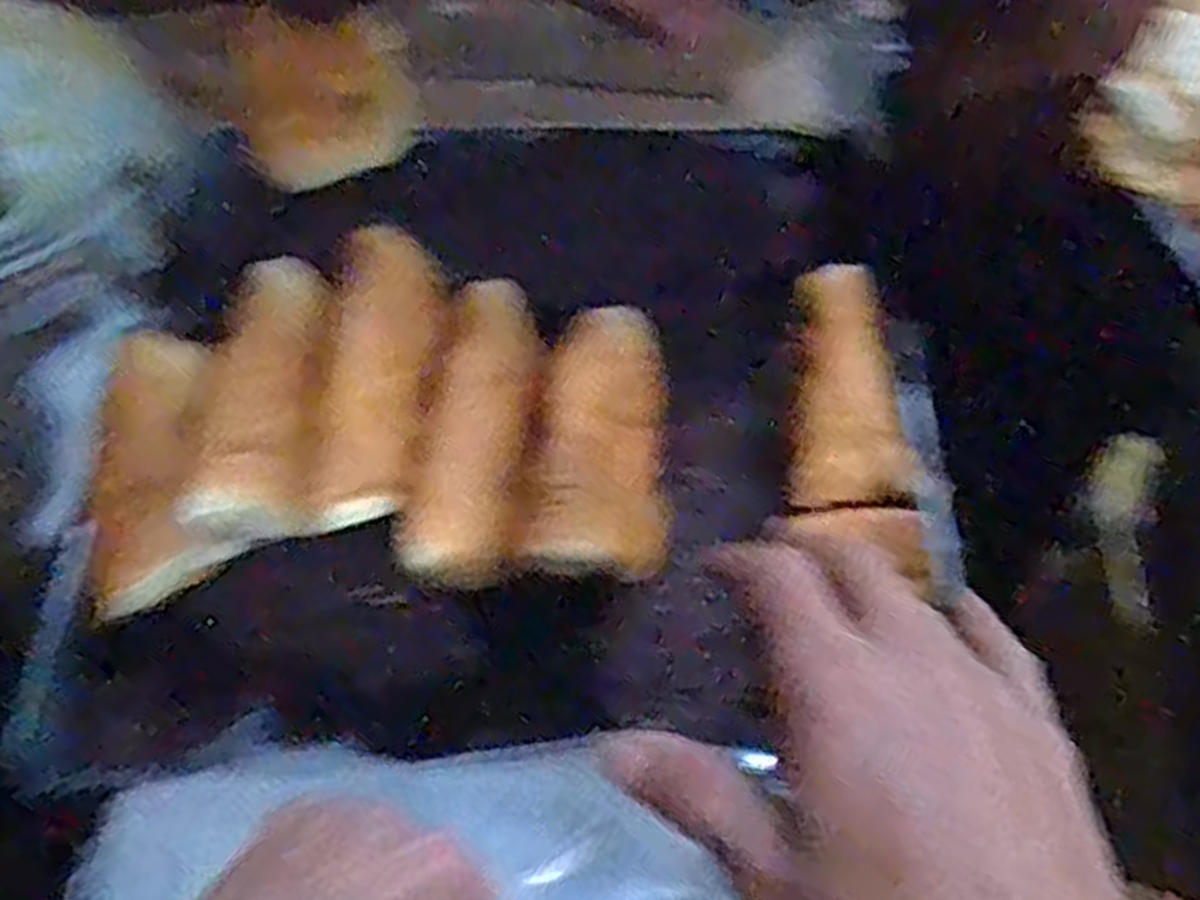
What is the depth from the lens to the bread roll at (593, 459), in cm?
52.9
